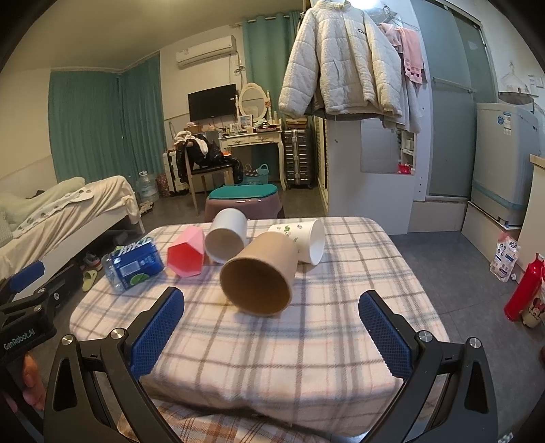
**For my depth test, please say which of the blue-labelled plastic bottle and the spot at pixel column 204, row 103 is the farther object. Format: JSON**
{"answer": "spot at pixel column 204, row 103"}

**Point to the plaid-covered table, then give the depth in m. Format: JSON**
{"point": [306, 340], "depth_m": 0.21}

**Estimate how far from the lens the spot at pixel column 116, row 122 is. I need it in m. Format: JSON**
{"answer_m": 2.55}

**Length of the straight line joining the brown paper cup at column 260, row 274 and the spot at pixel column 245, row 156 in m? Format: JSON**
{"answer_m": 2.51}

